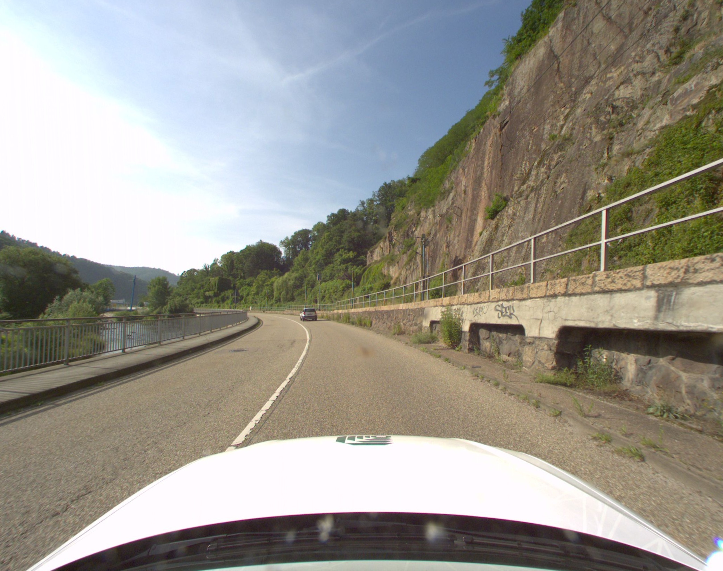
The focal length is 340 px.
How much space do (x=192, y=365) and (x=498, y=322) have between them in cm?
884

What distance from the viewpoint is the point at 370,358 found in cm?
1021

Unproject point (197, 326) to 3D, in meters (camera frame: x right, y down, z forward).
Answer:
(-8.79, 2.19, 17.86)

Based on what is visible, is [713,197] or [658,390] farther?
[713,197]

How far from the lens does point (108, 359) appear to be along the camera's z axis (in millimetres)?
9653

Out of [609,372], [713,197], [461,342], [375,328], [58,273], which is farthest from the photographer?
[58,273]

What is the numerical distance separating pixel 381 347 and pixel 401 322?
5.87m

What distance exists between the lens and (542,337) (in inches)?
262

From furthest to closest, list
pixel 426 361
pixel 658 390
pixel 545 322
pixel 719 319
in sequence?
pixel 426 361 > pixel 545 322 > pixel 658 390 > pixel 719 319

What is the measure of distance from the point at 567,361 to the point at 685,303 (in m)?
2.51

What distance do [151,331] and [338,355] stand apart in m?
7.48

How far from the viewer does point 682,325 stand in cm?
394

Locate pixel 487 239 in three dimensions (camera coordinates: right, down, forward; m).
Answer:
(10.71, -3.79, 29.14)

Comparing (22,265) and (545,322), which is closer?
(545,322)

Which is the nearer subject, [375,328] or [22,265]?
[375,328]

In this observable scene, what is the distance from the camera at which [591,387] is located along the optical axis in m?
5.67

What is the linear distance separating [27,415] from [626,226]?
736 inches

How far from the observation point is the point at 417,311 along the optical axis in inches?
636

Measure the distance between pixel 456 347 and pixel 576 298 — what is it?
5.28 meters

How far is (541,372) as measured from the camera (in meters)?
6.40

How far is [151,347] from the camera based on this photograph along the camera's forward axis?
12532 mm

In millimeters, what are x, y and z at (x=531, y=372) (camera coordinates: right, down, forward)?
(3353, 1705, 6560)

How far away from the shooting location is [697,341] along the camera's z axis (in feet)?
14.1
